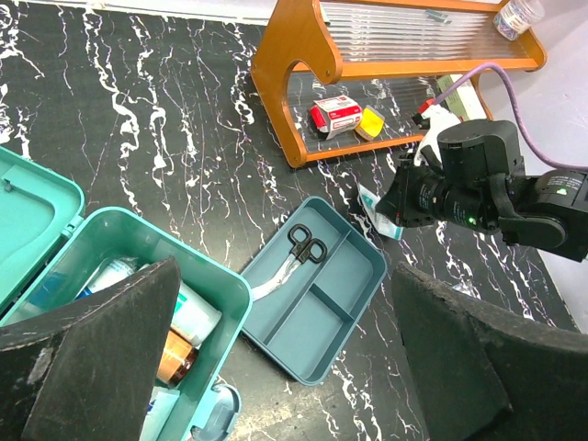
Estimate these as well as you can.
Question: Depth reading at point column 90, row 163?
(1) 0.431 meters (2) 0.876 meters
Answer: 1

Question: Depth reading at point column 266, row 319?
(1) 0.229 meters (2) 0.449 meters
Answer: 2

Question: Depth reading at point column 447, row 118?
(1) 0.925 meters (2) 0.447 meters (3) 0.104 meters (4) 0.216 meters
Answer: 2

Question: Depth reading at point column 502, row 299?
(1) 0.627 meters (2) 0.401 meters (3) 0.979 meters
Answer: 1

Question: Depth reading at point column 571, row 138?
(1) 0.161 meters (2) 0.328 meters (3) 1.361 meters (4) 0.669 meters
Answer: 4

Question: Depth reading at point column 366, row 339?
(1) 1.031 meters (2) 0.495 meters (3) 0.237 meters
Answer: 2

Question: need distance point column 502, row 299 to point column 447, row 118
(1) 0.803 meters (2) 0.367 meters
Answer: 2

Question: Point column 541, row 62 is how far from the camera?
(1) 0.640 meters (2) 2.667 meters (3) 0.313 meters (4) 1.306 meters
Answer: 1

